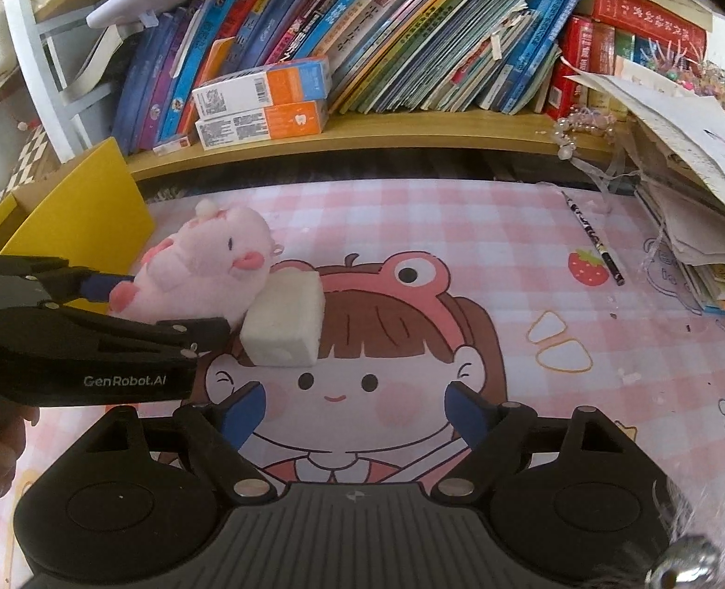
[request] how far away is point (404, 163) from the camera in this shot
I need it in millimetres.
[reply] 478 mm
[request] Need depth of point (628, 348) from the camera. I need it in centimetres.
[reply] 18.2 cm
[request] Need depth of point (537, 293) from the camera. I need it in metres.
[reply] 0.222 m
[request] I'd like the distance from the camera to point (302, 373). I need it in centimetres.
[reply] 19.9 cm
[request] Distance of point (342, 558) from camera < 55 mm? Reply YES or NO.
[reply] YES
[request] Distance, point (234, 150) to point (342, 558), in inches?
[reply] 15.4 in
